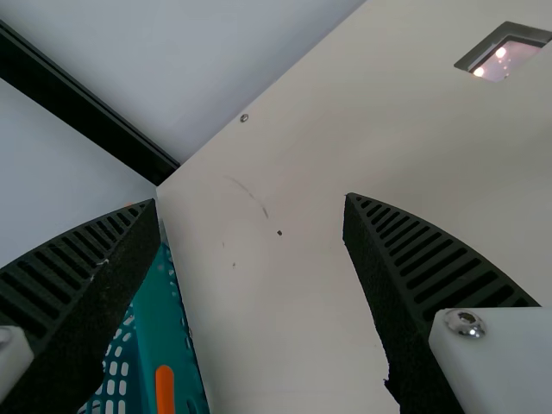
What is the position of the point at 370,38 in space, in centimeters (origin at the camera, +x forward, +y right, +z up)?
(40.4, 11.4, 19.7)

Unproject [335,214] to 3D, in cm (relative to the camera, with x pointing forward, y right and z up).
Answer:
(30.9, 5.4, -1.2)

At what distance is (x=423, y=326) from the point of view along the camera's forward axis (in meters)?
0.073

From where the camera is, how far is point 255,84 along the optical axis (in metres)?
0.504

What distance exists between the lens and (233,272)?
13.26 inches

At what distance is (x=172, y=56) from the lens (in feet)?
1.443

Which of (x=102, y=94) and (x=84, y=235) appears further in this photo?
(x=102, y=94)

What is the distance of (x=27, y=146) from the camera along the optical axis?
0.437 metres

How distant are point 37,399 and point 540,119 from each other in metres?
0.330

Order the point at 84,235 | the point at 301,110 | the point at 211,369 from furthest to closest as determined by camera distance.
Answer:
the point at 301,110 > the point at 211,369 > the point at 84,235

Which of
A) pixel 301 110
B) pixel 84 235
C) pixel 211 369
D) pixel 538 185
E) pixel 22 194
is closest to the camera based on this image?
pixel 84 235

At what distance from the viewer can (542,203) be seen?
0.747ft

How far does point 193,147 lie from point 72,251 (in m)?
0.446

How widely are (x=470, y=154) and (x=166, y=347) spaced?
29.3 cm

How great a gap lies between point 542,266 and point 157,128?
1.525 ft

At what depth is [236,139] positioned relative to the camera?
1.444 ft

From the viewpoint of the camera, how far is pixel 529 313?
69 millimetres

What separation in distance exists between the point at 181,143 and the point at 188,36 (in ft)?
0.500

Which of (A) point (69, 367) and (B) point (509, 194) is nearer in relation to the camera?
(A) point (69, 367)

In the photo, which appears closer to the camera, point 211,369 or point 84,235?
point 84,235

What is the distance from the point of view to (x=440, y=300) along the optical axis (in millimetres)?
79

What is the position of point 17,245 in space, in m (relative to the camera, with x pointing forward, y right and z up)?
(0.520, -0.404, -0.068)

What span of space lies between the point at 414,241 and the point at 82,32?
445 millimetres
